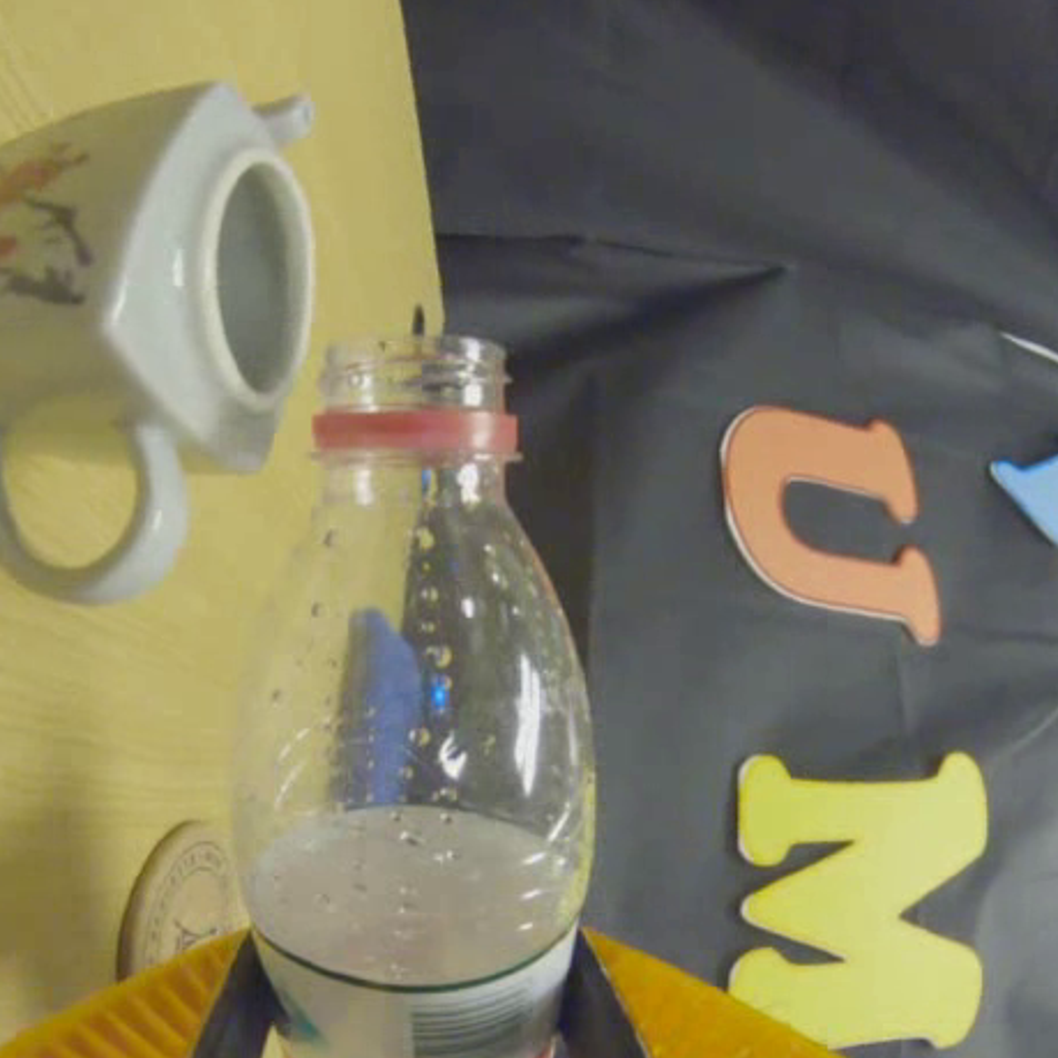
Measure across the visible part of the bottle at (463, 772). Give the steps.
True size ≈ 5.3 cm
Edges: (236, 772), (591, 772)
Size in pixels = 591 − 236 = 355 px
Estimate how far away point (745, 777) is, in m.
0.65
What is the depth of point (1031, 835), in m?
0.60
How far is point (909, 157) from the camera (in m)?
0.70
